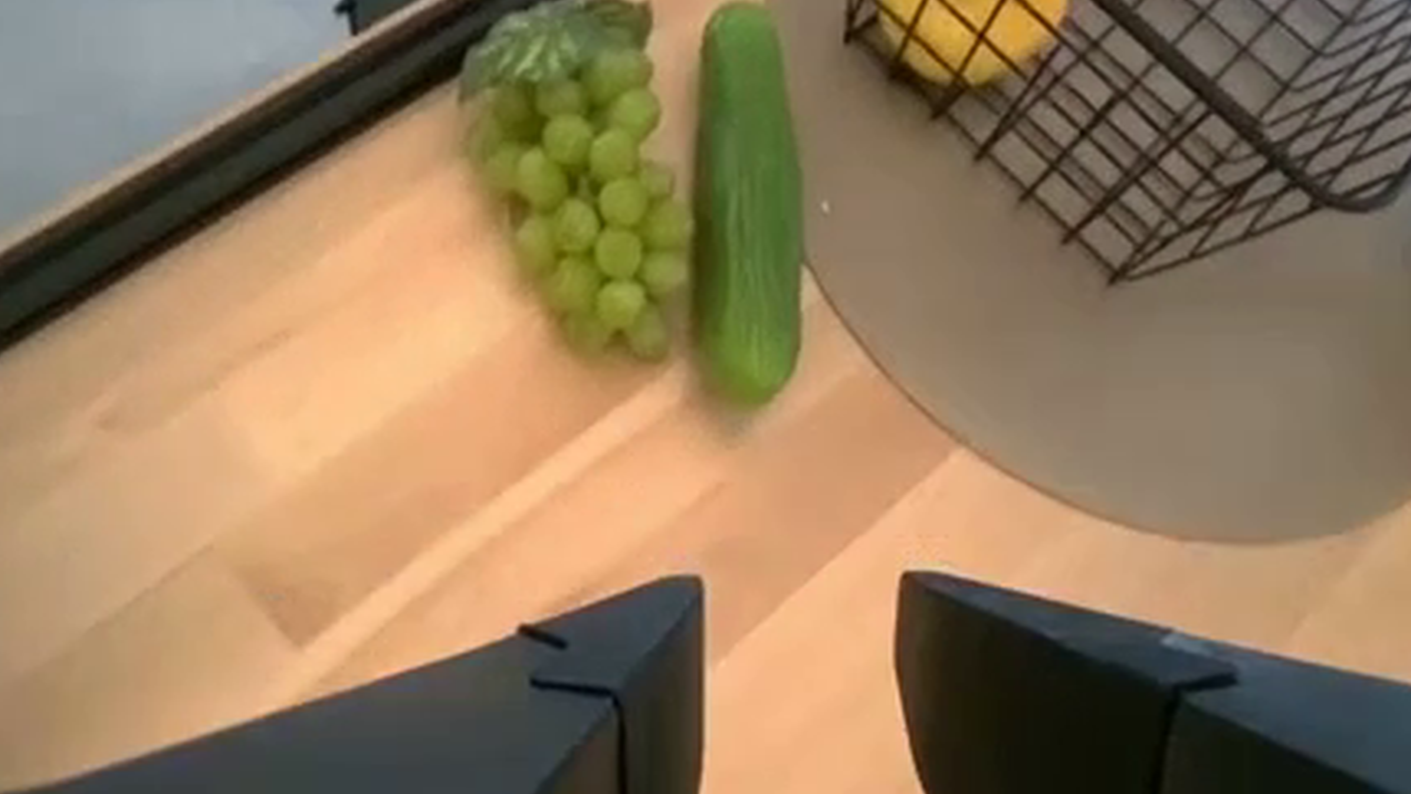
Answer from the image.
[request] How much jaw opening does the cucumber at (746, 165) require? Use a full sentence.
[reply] The breadth of the cucumber at (746, 165) is about 40 mm.
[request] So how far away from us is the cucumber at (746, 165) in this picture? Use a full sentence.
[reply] Measured from the camera, the cucumber at (746, 165) is 401 mm away.
